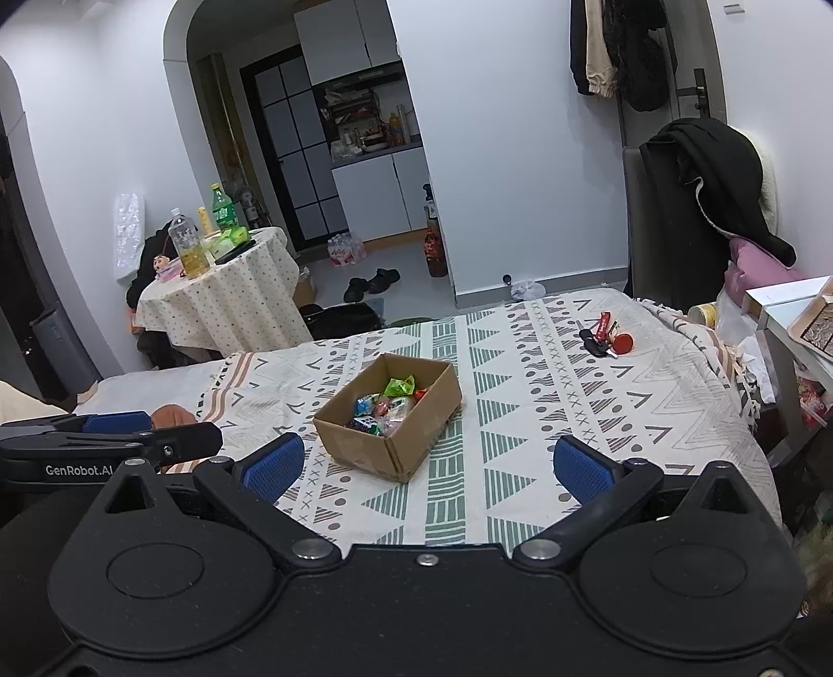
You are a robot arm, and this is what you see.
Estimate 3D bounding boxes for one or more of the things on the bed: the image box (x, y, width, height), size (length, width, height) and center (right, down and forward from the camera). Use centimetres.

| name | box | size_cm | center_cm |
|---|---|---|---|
| brown cardboard box | [313, 354, 149, 129] | [22.3, 18.1, 9.9] | [-4.0, 12.2, 63.4] |

